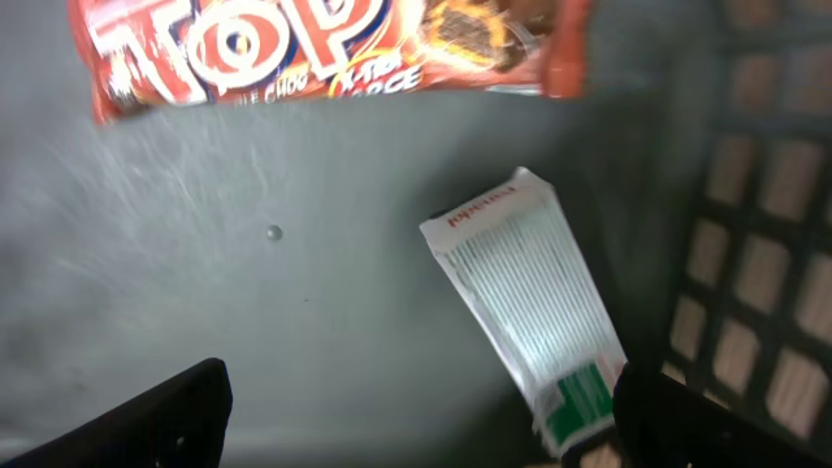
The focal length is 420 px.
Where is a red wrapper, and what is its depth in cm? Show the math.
Position in the image: (180, 52)
Edge pixels: (85, 61), (584, 61)
Size in the image = 584 - 85 = 499 px
Actual size ≈ 17.4 cm
Distance from the camera = focal length × actual size / size in the image = 420 × 17.4 / 499 = 14.6 cm
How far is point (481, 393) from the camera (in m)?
0.207
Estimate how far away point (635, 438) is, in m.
0.087
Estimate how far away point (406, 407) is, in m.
0.205
